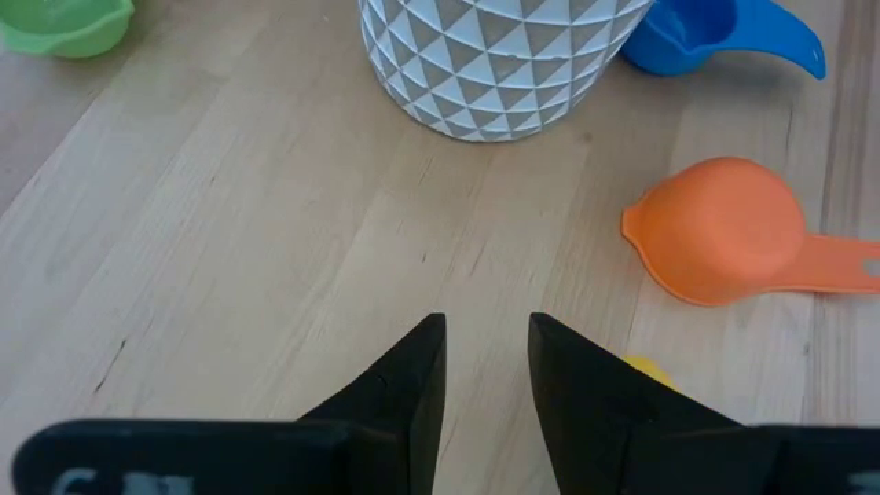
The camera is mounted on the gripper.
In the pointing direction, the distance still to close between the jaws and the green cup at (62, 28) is 12.7 cm.
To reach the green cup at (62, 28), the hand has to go left.
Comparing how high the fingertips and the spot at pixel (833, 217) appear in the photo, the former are lower.
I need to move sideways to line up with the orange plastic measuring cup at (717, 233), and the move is 11.1 cm right.
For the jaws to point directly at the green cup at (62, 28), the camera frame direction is up.
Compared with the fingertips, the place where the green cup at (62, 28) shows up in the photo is higher.
